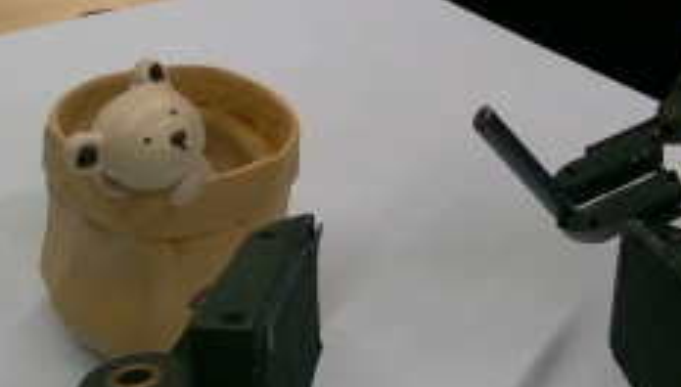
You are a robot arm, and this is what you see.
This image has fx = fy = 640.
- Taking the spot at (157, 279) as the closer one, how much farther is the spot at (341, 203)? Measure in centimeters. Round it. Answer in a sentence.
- The additional distance from the camera to the spot at (341, 203), beyond the spot at (157, 279), is 12 centimetres.
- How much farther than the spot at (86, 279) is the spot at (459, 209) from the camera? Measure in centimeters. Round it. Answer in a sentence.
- Taking the spot at (86, 279) as the reference, the spot at (459, 209) is farther away by 13 centimetres.
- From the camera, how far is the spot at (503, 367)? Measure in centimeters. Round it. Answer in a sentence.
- Relative to the camera, the spot at (503, 367) sits at a depth of 25 centimetres.
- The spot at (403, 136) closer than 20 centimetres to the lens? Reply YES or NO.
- NO
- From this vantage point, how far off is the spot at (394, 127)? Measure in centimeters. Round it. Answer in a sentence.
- As far as I can tell, the spot at (394, 127) is 38 centimetres from the camera.
